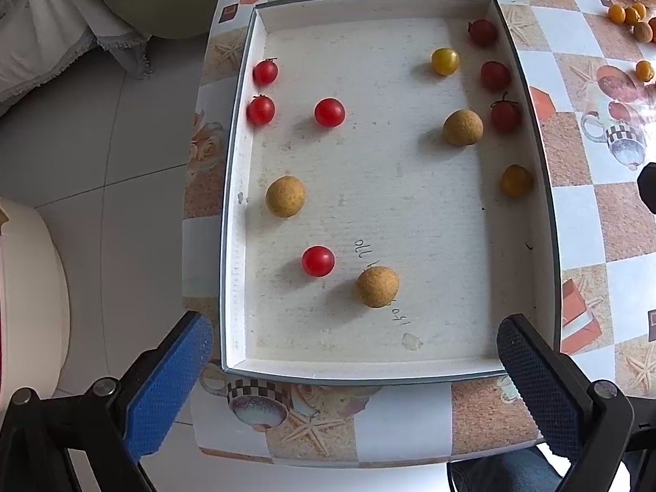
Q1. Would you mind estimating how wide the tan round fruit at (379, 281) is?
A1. roughly 2.7 cm

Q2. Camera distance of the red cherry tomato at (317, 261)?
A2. roughly 21.3 cm

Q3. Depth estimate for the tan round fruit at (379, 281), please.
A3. roughly 20.1 cm

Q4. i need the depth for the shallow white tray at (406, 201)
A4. roughly 23.2 cm

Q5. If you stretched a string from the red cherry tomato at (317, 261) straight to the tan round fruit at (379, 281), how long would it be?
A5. roughly 4.1 cm

